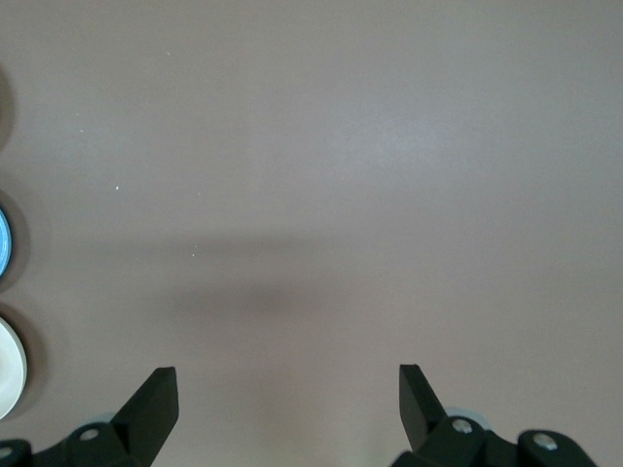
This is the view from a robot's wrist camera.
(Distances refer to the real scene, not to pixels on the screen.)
distance from point x=521, y=103 to point x=393, y=285 - 0.33 m
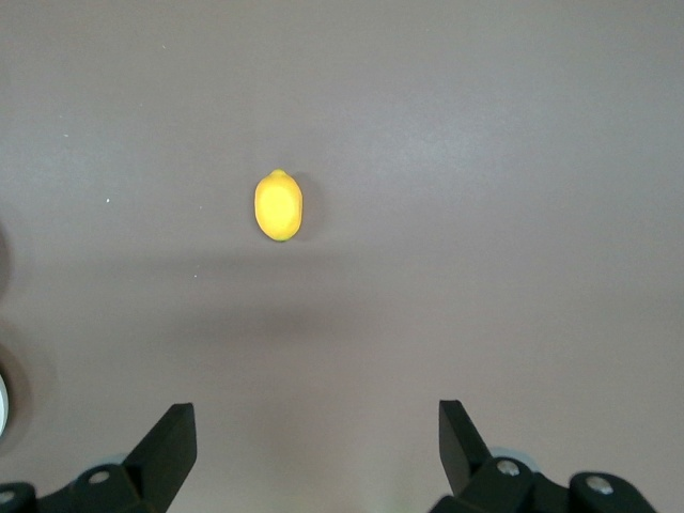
distance from point x=144, y=301 to point x=665, y=398 - 0.77 m
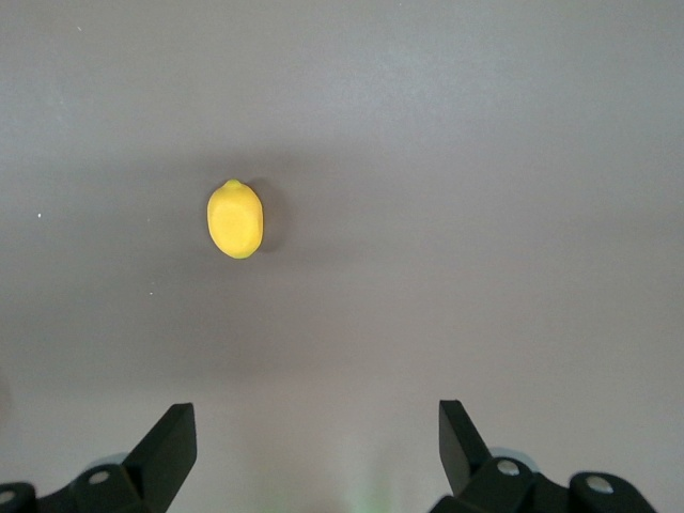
distance from point x=464, y=50 to point x=171, y=339 - 0.51 m
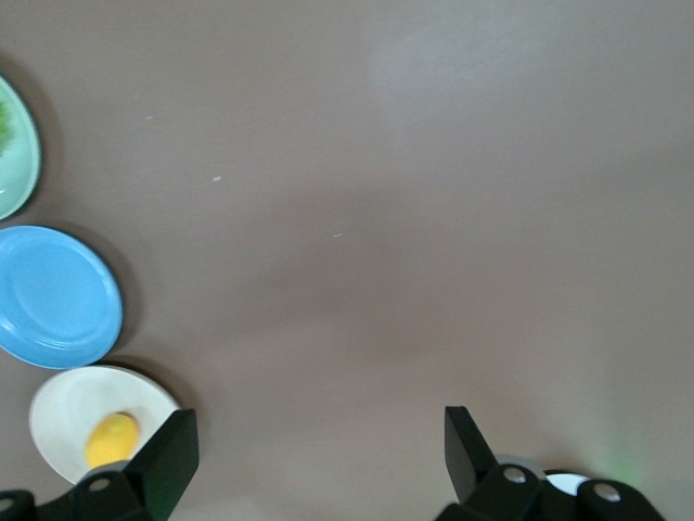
distance from point x=537, y=195 to point x=266, y=325 - 0.38 m
